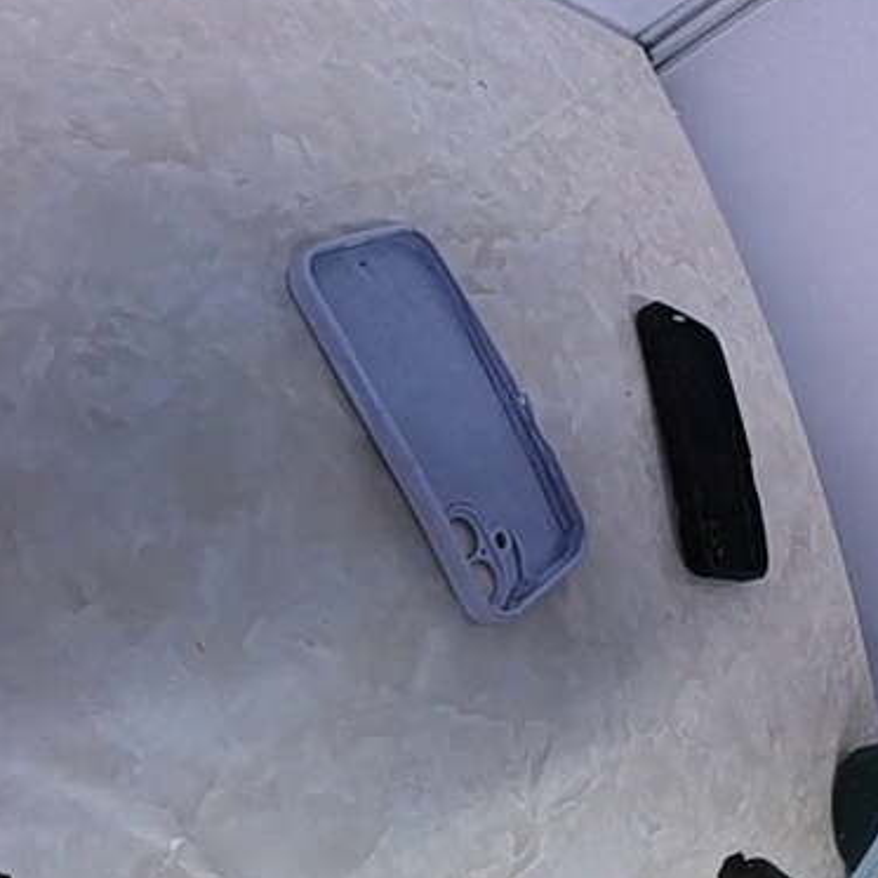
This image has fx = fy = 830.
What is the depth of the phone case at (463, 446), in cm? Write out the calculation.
Physical size ≈ 15.5 cm
Edges: (347, 234), (544, 593)
Apparent size = √((544 - 347)² + (593 - 234)²) = 409 px
Distance from the camera = focal length · physical size / apparent size = 830 · 15.5 / 409 = 31.5 cm
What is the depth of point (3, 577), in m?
0.205
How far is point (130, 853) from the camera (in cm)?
20.3
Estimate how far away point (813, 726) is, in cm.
43.1
